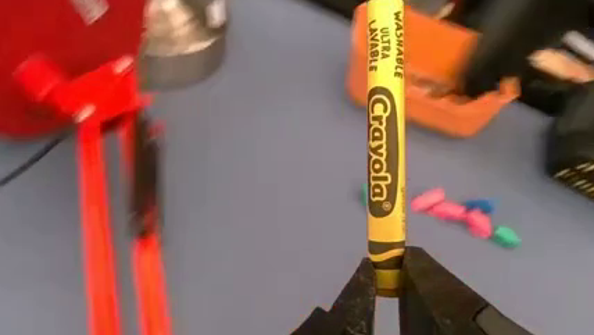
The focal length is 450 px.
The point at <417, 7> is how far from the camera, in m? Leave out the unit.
0.550
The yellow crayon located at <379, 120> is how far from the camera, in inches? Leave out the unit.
4.0
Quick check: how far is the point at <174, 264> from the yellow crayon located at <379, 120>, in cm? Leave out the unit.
20.6
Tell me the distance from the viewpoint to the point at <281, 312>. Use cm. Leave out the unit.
26.8
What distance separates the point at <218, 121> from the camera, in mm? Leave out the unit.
364
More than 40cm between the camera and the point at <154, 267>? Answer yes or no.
no
